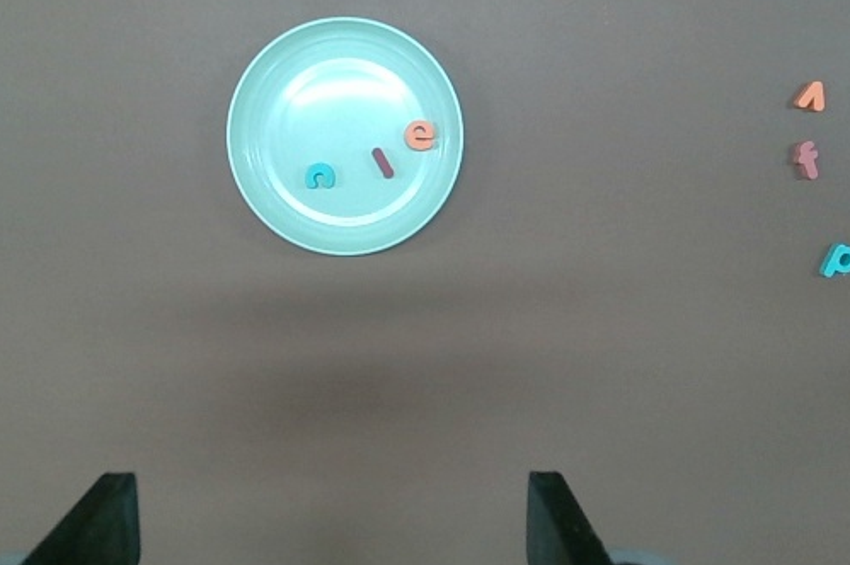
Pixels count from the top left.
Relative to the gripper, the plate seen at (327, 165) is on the left.
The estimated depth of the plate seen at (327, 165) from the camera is fifty-seven centimetres.
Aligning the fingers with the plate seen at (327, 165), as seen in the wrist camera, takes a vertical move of nine centimetres up.
